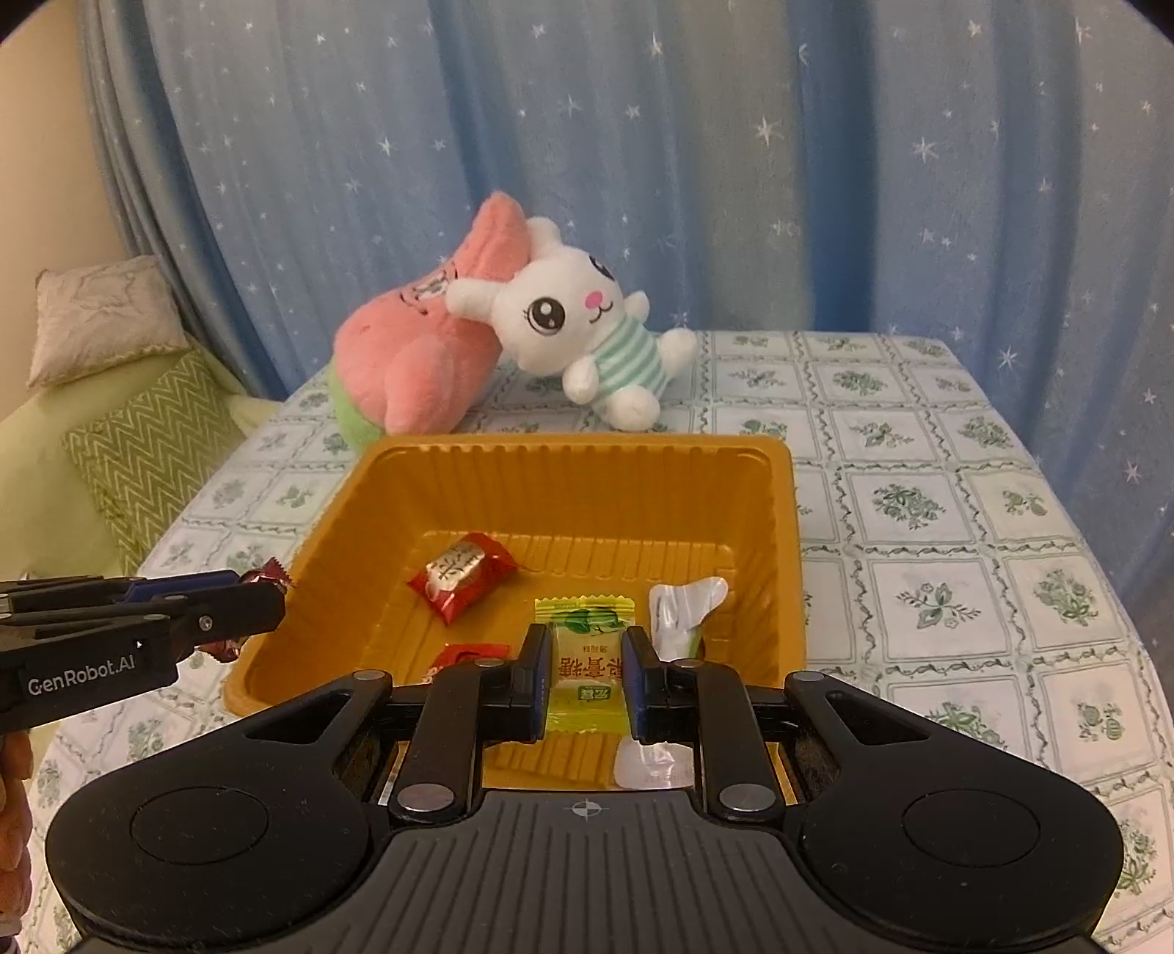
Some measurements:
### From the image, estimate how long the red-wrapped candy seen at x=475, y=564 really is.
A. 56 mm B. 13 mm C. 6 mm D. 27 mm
A

